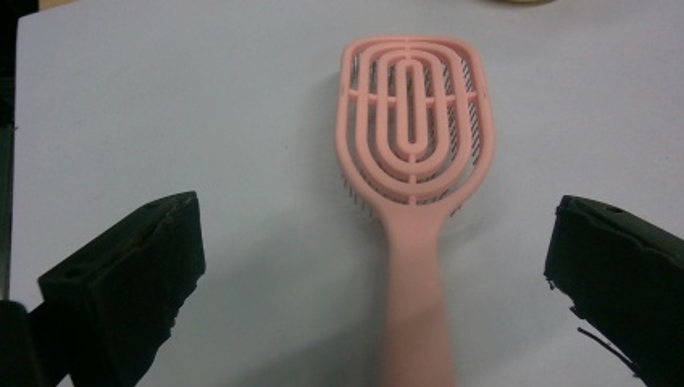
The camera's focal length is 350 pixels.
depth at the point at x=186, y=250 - 3.1 in
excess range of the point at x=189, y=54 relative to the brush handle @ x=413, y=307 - 4.6 in
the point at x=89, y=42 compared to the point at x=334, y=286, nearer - the point at x=334, y=286
